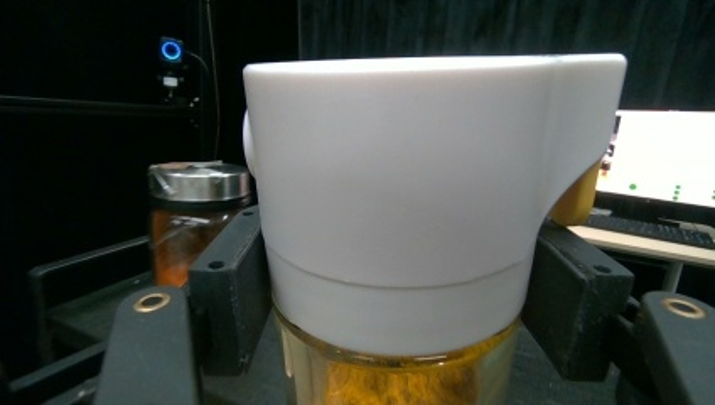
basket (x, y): No basket in view
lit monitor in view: Yes
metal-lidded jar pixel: 191,221
